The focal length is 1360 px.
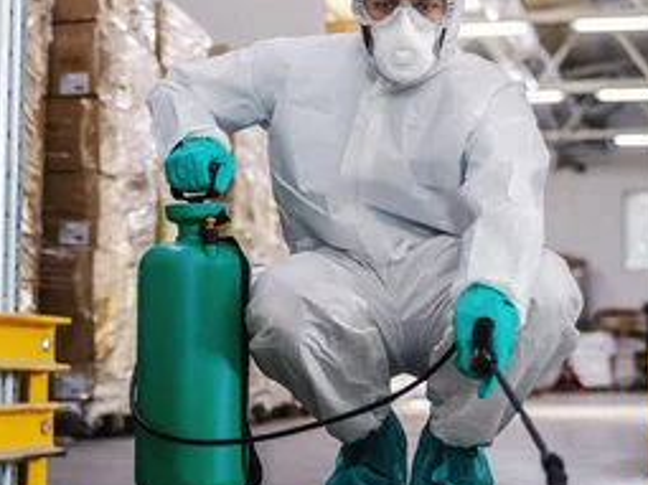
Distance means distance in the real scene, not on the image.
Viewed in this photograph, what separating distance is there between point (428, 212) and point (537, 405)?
8572mm

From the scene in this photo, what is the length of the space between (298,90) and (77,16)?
8.38 ft

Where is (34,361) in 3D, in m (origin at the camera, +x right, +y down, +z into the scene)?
(-0.53, 0.22, 2.44)

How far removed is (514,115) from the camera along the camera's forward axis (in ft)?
11.5

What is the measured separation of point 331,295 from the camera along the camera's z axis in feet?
11.4

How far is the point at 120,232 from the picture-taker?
621 cm

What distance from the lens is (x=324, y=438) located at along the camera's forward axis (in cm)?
688

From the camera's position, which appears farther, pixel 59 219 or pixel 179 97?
pixel 59 219

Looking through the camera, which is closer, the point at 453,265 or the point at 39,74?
the point at 453,265

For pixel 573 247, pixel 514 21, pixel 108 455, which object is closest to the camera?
pixel 108 455

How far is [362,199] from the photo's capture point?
3645mm

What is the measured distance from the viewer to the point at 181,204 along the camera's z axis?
136 inches

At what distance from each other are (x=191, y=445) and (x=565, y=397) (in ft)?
37.5

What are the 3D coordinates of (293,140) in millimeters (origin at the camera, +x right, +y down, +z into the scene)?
(-84, -276, 3696)

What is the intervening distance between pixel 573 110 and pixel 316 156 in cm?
1616

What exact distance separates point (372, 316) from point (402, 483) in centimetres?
49

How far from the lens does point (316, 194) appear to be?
3677 millimetres

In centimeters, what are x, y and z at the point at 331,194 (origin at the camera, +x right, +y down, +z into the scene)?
(2, -13, 365)

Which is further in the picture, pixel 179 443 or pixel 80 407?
pixel 80 407

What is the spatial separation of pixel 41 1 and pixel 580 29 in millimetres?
9503

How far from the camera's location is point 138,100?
6.33 m

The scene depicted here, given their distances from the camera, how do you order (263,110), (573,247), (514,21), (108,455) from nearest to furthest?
(263,110) < (108,455) < (514,21) < (573,247)

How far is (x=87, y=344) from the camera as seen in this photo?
5937 mm
